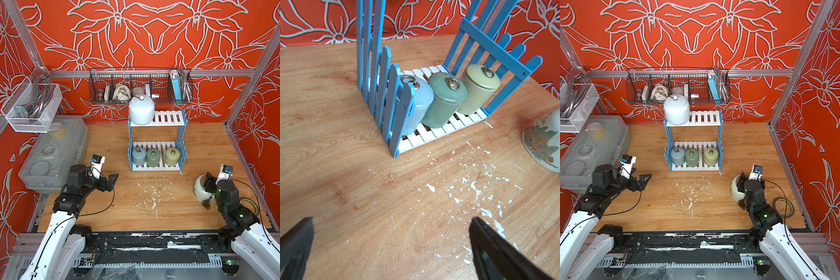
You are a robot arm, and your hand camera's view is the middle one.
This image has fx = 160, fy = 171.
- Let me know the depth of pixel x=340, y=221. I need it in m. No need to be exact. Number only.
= 0.23
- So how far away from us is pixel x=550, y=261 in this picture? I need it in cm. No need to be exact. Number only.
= 33
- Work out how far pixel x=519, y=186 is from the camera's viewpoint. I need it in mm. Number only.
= 389
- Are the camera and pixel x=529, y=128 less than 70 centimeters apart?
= Yes.
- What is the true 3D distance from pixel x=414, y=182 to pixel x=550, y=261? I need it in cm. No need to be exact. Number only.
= 26
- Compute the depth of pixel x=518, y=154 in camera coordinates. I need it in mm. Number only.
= 445
